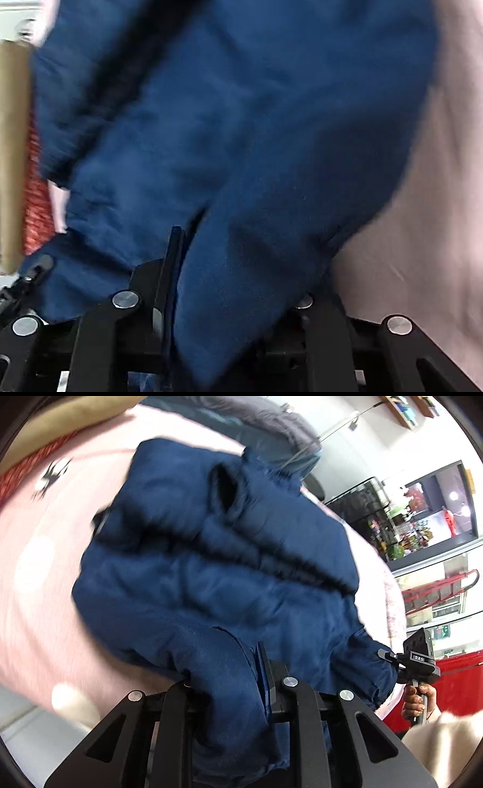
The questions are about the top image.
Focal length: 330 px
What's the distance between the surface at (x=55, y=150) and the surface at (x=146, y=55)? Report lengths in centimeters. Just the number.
21.2
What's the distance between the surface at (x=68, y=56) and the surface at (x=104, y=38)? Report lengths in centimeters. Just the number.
7.4
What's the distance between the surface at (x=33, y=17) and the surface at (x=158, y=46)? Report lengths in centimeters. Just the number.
125.9
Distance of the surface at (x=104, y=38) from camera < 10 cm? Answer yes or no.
No
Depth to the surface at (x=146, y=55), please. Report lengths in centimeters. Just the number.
24.5
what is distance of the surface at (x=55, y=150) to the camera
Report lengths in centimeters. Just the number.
37.2
